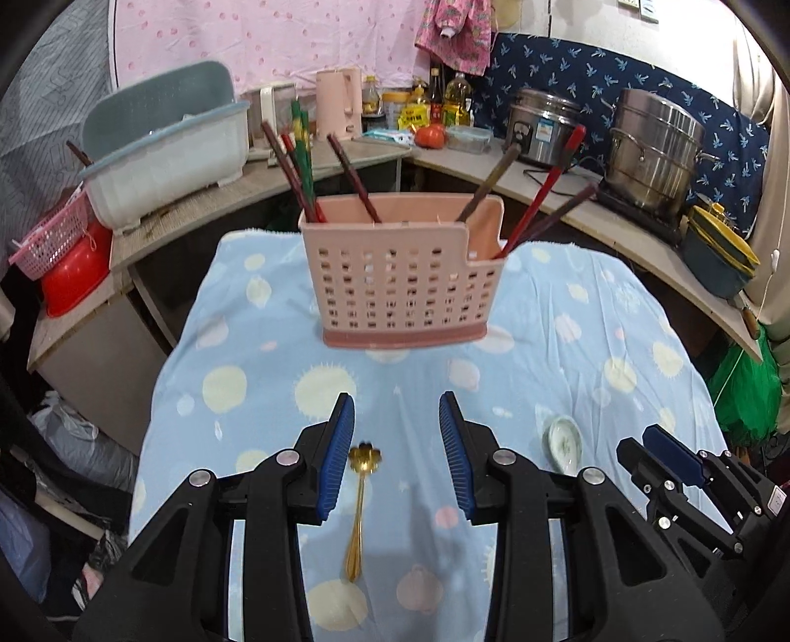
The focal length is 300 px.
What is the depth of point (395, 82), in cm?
96.8
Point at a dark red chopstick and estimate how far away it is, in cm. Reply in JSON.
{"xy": [335, 145], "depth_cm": 24.0}
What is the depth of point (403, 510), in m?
0.208
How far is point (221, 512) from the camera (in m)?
0.060
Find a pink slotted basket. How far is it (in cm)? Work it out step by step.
Location: (415, 279)
Edge pixels: (310, 272), (501, 269)
Apparent size = sqrt((501 - 310)^2 + (272 - 269)^2) = 191 px
Real size: about 17.7 cm
Depth = focal length * real size / apparent size = 300 * 17.7 / 191 = 27.8 cm
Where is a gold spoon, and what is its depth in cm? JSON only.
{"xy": [363, 458], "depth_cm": 23.3}
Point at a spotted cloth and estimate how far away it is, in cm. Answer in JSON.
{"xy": [580, 341], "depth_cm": 33.0}
